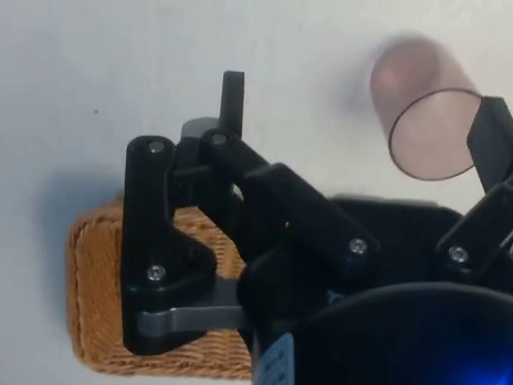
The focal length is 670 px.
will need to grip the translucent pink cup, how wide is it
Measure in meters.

0.063 m

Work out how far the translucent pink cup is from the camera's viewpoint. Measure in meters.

0.422 m

